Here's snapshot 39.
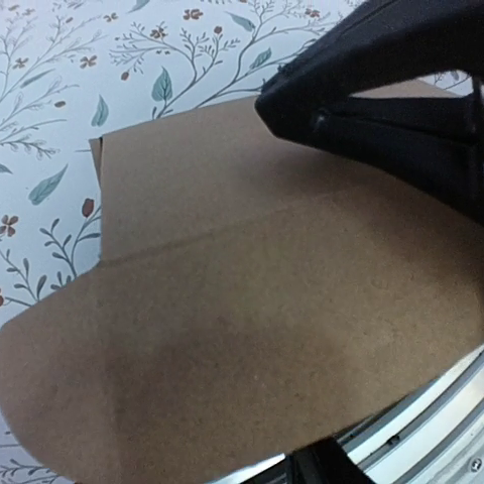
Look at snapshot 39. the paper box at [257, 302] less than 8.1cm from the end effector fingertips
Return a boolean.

true

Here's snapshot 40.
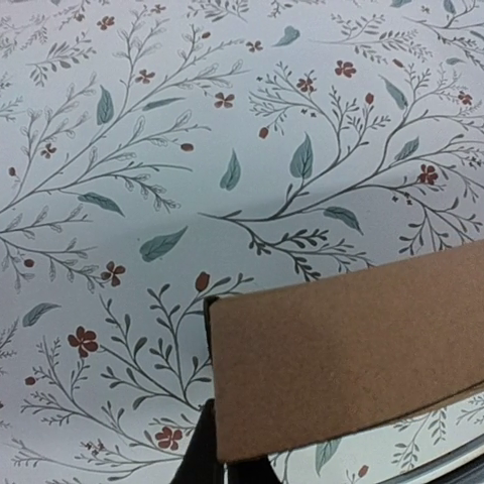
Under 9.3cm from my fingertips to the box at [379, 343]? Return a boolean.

true

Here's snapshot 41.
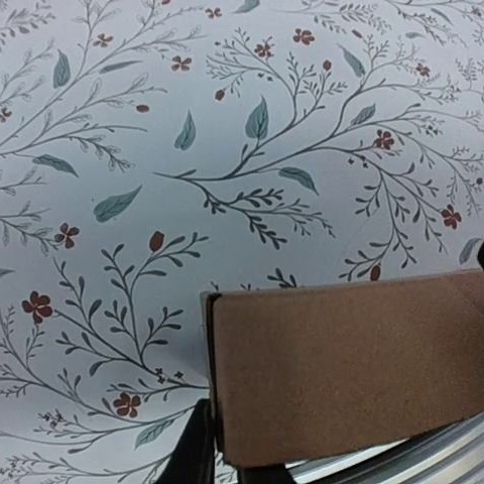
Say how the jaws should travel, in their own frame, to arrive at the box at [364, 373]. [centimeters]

3.5cm to the right, 2.3cm up, 0.7cm back

